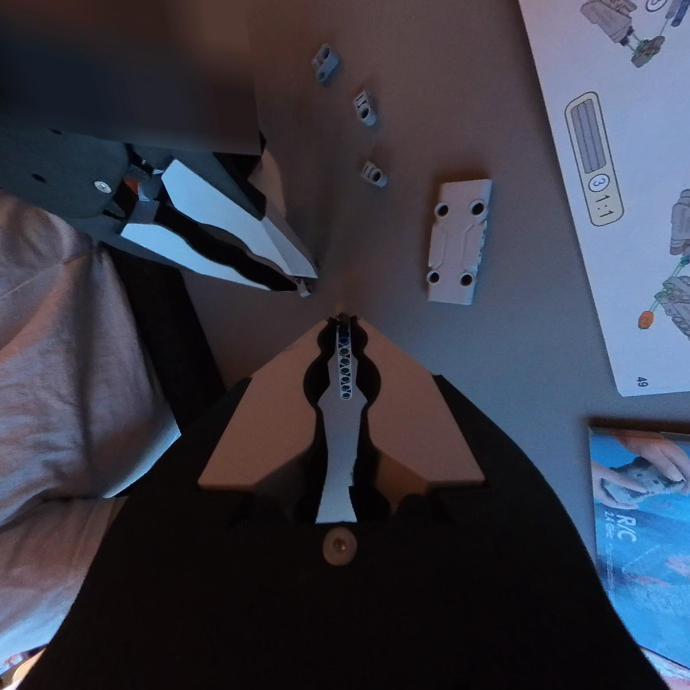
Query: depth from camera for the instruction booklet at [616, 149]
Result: It's roughly 0.107 m from the lens.
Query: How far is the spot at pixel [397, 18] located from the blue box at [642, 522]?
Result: I get 0.258 m.
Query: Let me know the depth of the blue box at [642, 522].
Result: Roughly 0.128 m.
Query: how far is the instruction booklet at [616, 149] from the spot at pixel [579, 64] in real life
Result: Roughly 0.033 m.
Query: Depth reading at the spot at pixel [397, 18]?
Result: It's about 0.139 m away.
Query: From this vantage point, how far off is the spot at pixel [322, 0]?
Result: Looks like 0.156 m.
